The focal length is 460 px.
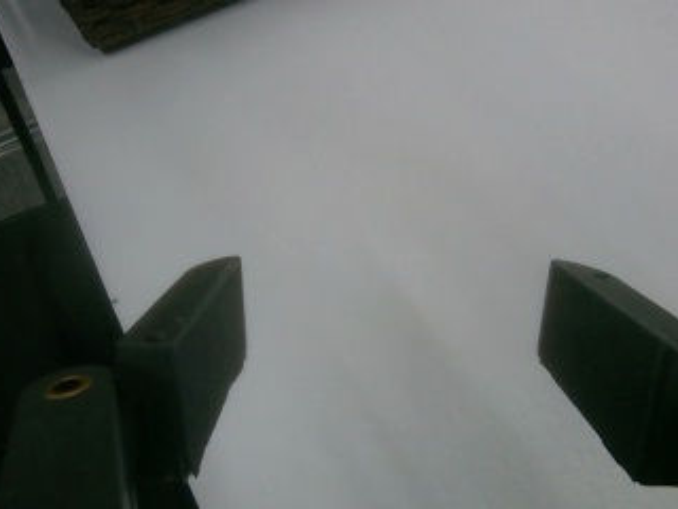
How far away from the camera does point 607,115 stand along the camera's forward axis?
0.869 feet

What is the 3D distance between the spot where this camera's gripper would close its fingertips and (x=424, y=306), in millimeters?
105

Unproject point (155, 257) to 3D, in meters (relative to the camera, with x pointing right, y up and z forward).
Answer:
(-0.092, -0.002, 0.234)

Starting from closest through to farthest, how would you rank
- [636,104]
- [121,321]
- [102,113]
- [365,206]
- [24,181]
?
[121,321] < [365,206] < [636,104] < [102,113] < [24,181]

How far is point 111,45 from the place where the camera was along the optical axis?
32.2cm

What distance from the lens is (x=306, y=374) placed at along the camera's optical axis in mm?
199

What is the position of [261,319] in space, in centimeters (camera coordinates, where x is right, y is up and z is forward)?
(-3.5, -3.0, 21.3)

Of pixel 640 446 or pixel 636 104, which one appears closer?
pixel 640 446

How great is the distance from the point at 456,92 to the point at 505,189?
7.9cm

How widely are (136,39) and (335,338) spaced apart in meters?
0.269

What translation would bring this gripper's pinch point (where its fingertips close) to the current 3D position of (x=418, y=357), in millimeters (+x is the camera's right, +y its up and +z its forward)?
(23, -38, 88)

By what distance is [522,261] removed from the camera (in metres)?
0.220

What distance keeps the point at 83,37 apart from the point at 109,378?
0.355 meters

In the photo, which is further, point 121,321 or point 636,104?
point 636,104

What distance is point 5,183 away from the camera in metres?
1.126

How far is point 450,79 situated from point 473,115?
0.034 metres

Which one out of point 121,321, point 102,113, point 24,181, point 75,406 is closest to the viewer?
point 75,406

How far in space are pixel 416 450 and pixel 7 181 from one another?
1286 mm

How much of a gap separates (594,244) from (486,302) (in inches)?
2.53

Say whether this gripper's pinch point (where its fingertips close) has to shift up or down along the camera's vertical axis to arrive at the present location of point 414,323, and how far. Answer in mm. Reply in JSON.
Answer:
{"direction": "down", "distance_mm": 25}

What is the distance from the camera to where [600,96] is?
273 mm

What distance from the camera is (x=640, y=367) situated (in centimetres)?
7.1

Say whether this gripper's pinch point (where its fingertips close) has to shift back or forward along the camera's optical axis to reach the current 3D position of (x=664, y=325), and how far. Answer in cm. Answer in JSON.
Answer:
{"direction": "back", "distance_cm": 4.1}

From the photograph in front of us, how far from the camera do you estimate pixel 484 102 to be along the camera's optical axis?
277mm

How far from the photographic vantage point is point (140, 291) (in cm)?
22.4

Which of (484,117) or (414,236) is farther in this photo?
(484,117)

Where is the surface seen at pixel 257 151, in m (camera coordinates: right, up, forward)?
(-0.047, 0.059, 0.268)
